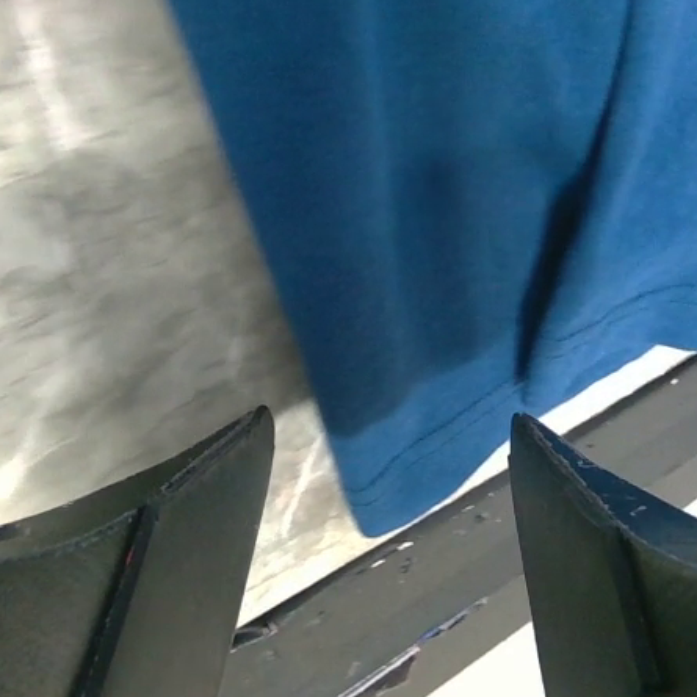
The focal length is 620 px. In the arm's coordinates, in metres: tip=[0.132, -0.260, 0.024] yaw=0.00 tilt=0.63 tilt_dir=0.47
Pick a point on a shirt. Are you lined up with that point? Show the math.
Shirt: pixel (508, 176)
Going straight down, the gripper lands at: (368, 403)
Offset right in the picture ≈ 0.041 m
Offset up in the picture ≈ 0.050 m
Picture right, in the arm's axes = (cos(yaw), sin(yaw)) = (cos(0.00), sin(0.00)) = (1.000, 0.000)
Picture up, in the arm's axes = (-sin(yaw), cos(yaw)) = (0.000, 1.000)
Move = offset right * picture right + offset up * picture up = 0.041 * (1.000, 0.000) + 0.050 * (0.000, 1.000) = (0.041, 0.050) m
New position = tip + move = (0.132, -0.260) + (0.041, 0.050) = (0.173, -0.210) m
Length of the move = sqrt(0.041^2 + 0.050^2) = 0.065 m
Lined up (within 0.02 m)? 0.065 >= 0.02, so no
